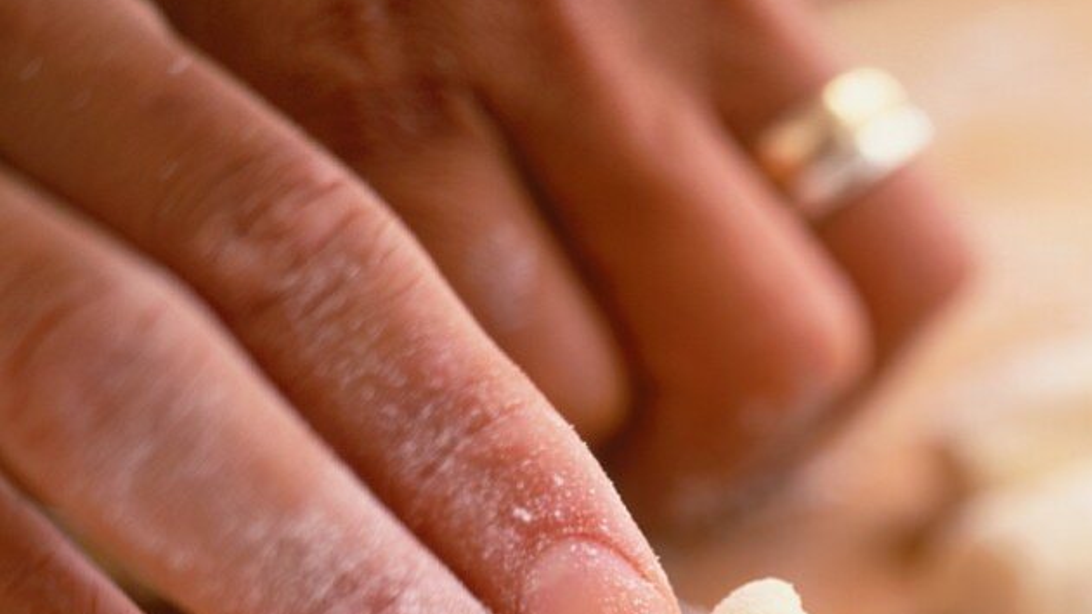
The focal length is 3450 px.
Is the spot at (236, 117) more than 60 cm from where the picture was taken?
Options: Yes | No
No

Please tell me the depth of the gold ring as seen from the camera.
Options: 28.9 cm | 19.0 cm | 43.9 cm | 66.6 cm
43.9 cm

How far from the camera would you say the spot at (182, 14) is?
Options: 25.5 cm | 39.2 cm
25.5 cm

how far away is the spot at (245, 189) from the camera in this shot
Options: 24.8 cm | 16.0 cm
24.8 cm

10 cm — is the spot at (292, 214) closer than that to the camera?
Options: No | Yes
No

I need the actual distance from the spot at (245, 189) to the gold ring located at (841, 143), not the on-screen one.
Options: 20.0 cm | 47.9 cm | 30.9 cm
20.0 cm

